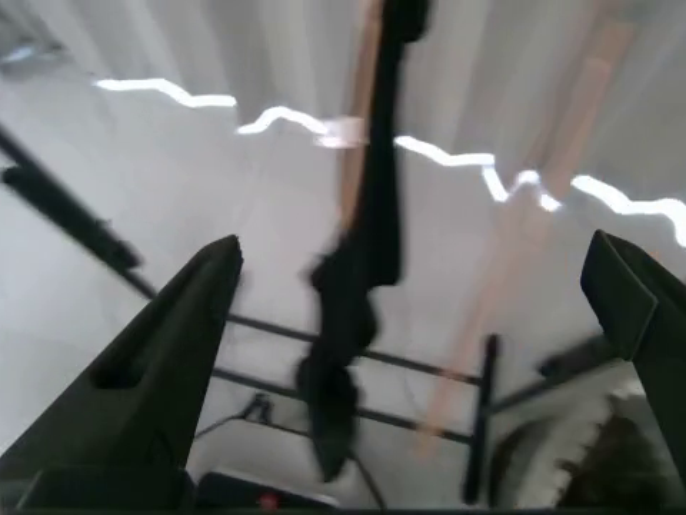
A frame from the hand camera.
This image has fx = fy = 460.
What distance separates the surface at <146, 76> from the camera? Roughly 1.491m from the viewpoint.
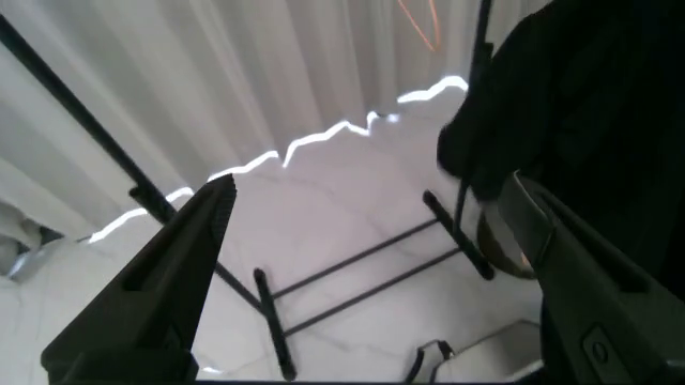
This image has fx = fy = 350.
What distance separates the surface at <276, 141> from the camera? Roughly 1.568m from the viewpoint.
